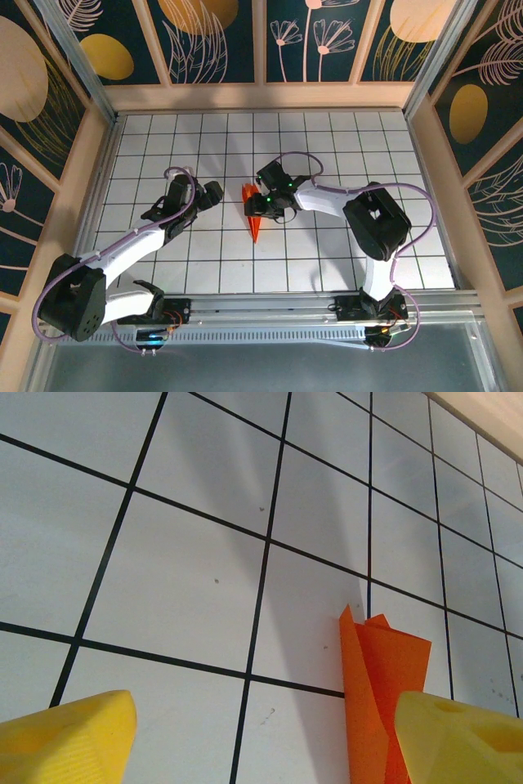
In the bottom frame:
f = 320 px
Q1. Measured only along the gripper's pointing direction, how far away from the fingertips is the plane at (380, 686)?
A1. In the gripper's forward direction, the gap from the tips to the plane at (380, 686) measures 0.111 m.

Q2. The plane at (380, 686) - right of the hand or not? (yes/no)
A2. Yes

